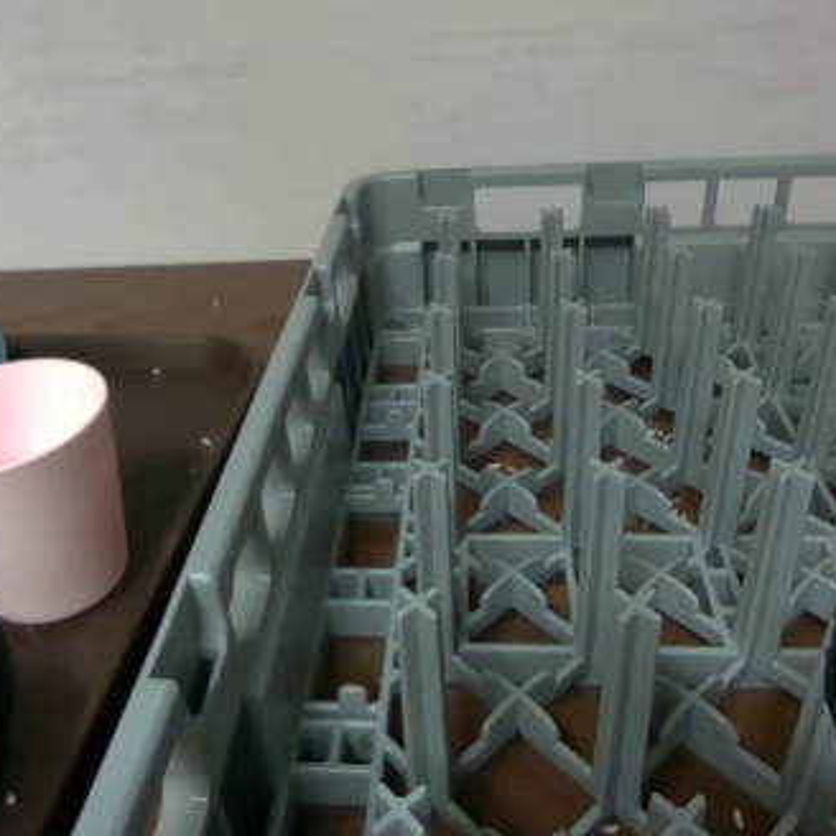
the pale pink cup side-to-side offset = left: 16.1cm
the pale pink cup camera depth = 33.3cm
